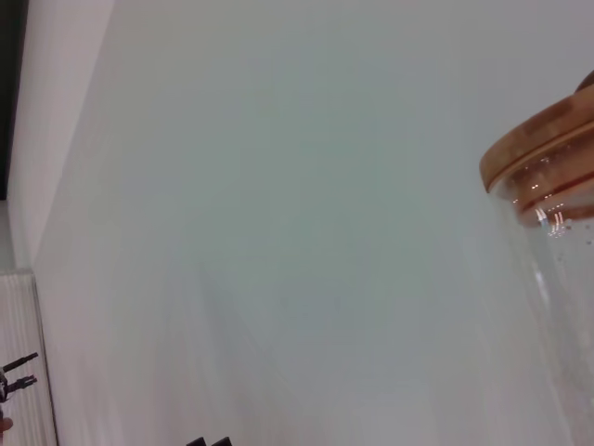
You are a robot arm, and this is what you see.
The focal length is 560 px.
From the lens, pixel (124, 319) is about 1.812 m away.
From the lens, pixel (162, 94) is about 1.360 m away.
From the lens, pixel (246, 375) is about 1.054 m away.
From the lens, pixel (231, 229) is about 1.059 m away.
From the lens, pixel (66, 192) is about 2.599 m away.
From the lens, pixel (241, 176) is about 1.003 m away.
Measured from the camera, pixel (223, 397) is 1.157 m away.
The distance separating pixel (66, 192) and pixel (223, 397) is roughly 1.784 m.
